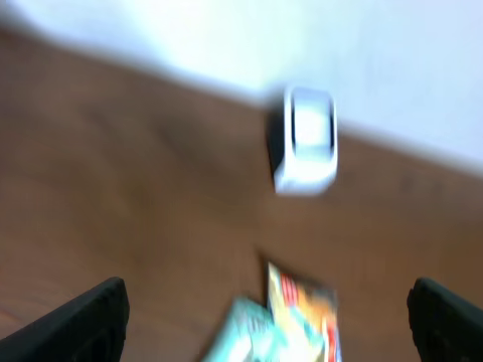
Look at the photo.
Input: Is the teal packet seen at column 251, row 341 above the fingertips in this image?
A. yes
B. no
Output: B. no
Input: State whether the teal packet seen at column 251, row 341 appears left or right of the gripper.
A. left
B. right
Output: A. left
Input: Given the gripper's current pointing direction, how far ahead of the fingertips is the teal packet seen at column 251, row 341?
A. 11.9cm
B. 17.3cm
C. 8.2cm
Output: B. 17.3cm
